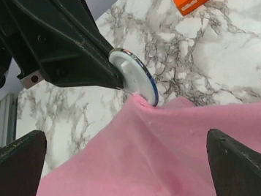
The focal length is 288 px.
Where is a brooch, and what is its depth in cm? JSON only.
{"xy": [133, 76], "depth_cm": 17.0}
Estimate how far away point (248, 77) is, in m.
0.358
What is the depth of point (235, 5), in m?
0.437
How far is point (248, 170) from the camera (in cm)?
9.2
